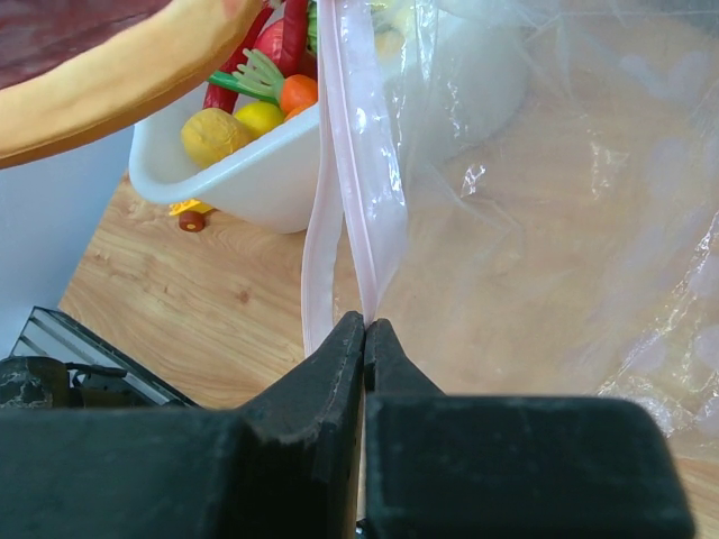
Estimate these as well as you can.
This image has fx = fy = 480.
deeper of the bag seen at (633, 226) and the point at (402, 370): the bag seen at (633, 226)
range to the point at (82, 340): 0.631 m
true distance the bag seen at (633, 226) to the point at (402, 370): 0.292 m
more distant of the point at (534, 231) / the point at (39, 374): the point at (39, 374)
the point at (190, 312) depth estimate: 0.541 m
further back: the point at (26, 468) or the point at (454, 138): the point at (454, 138)
the point at (190, 312) → the point at (26, 468) length: 0.534 m
